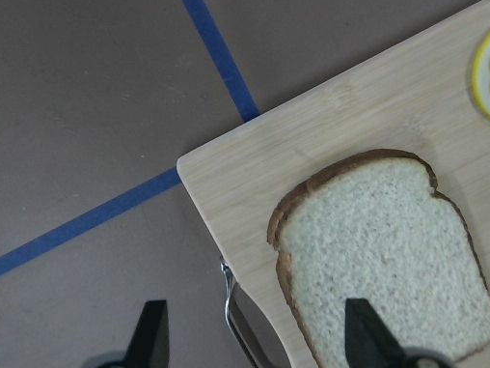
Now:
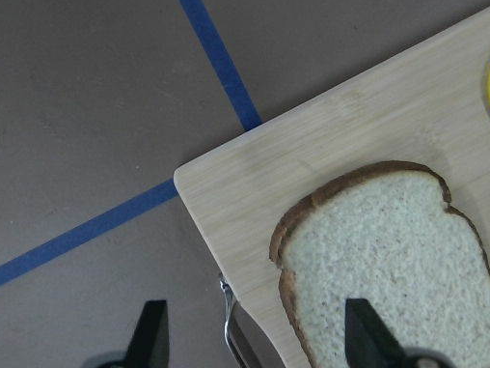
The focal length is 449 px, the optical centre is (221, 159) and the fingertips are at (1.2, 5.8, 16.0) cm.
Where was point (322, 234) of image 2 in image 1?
[316, 217]
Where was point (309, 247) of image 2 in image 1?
[304, 230]
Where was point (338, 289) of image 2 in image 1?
[331, 270]
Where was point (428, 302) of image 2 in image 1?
[417, 282]
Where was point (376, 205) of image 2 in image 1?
[367, 190]
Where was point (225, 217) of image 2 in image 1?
[225, 203]
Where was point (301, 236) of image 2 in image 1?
[296, 219]
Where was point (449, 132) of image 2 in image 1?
[435, 122]
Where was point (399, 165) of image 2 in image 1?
[389, 153]
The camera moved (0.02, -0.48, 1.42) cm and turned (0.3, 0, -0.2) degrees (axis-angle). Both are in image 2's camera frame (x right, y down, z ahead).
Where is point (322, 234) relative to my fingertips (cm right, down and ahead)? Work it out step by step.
Match in image 1: (316, 217)
Lens distortion: small
Corrected for the turn = (316, 217) rotated by (-0.3, 0, 0.2) degrees = (316, 220)
Shift in y = 220 − 234 = -14 px
Pixels from centre = 220 − 159 = 61 px
Depth = (focal length × move down − pixels from centre × move ahead) / shift = (449 × (-0.48) − 61 × 1.42) / (-14) = (-215.52 − 86.62) / (-14) = -302.14 / (-14) = 21.6 cm
Right of the camera = (x − centre x) × depth / focal length = (322 − 221) × 21.6 / 449 = 4.9 cm
Down from the camera = (y − centre y) × depth / focal length = (234 − 159) × 21.6 / 449 = 3.6 cm
Offset = (right, down, depth) − fingertips = (4.9, 3.6, 21.6) − (1.2, 5.8, 16.0) = (3.7, -2.2, 5.6) cm
Between the fingers? no
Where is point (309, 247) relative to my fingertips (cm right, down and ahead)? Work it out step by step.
Match in image 1: (304, 230)
Lens distortion: small
Corrected for the turn = (304, 230) rotated by (-0.3, 0, 0.2) degrees = (304, 233)
Shift in y = 233 − 247 = -14 px
Pixels from centre = 233 − 159 = 74 px
Depth = (focal length × move down − pixels from centre × move ahead) / shift = (449 × (-0.48) − 74 × 1.42) / (-14) = (-215.52 − 105.08) / (-14) = -320.6 / (-14) = 22.9 cm
Right of the camera = (x − centre x) × depth / focal length = (309 − 221) × 22.9 / 449 = 4.5 cm
Down from the camera = (y − centre y) × depth / focal length = (247 − 159) × 22.9 / 449 = 4.5 cm
Offset = (right, down, depth) − fingertips = (4.5, 4.5, 22.9) − (1.2, 5.8, 16.0) = (3.3, -1.3, 6.9) cm
Between the fingers? no
